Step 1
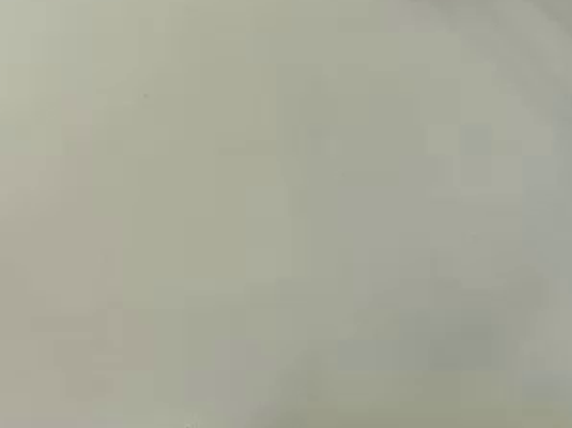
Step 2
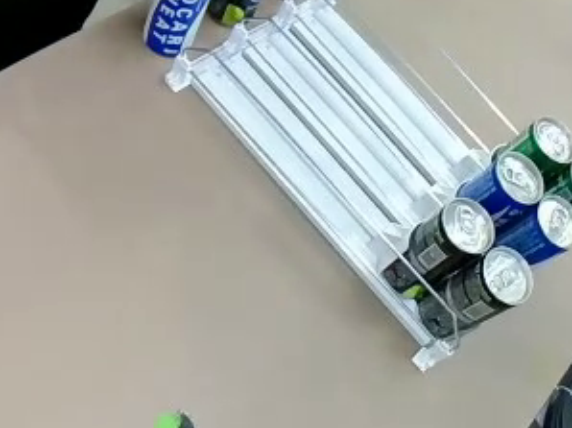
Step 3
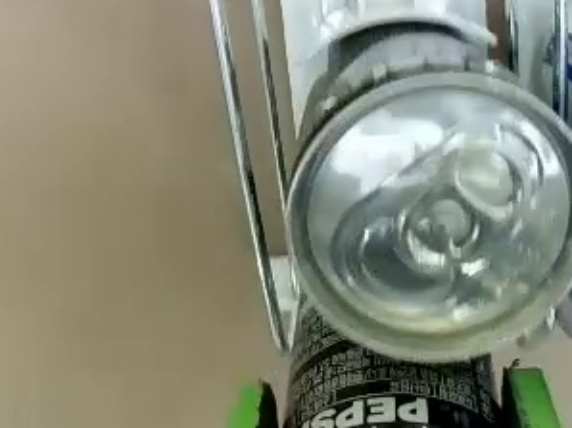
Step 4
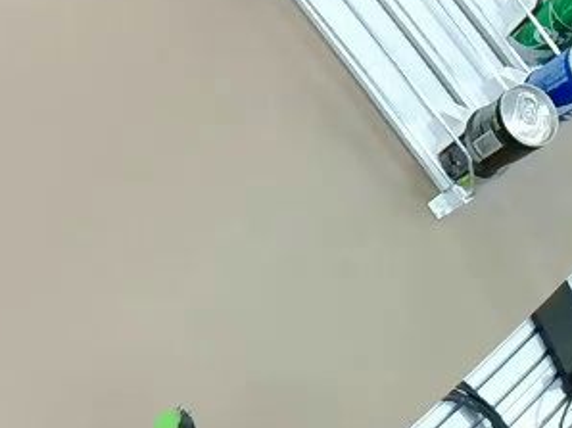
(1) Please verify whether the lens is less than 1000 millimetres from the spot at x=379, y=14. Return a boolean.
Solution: True
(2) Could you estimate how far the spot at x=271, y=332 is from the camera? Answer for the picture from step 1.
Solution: 256 millimetres.
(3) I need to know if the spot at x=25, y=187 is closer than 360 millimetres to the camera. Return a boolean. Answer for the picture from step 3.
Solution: True
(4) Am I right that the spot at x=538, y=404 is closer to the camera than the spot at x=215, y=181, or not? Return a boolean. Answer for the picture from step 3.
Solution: True
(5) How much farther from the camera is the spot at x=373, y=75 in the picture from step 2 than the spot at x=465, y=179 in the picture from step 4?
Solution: 177 millimetres.
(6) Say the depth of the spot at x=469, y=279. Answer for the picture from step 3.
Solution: 116 millimetres.
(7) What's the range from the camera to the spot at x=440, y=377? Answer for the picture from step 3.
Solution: 130 millimetres.
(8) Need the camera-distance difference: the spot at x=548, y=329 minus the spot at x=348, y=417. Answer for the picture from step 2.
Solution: 116 millimetres.
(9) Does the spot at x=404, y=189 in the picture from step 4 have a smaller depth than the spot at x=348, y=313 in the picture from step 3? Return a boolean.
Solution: False
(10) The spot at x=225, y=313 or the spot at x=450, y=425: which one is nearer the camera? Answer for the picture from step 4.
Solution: The spot at x=225, y=313.
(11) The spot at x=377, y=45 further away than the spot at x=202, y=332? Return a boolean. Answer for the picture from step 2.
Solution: True
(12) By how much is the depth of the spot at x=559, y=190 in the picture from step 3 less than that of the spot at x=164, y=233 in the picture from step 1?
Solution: 163 millimetres.
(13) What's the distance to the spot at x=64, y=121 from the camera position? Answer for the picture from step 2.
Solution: 617 millimetres.
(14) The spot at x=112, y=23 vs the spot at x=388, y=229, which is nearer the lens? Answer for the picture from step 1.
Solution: The spot at x=388, y=229.
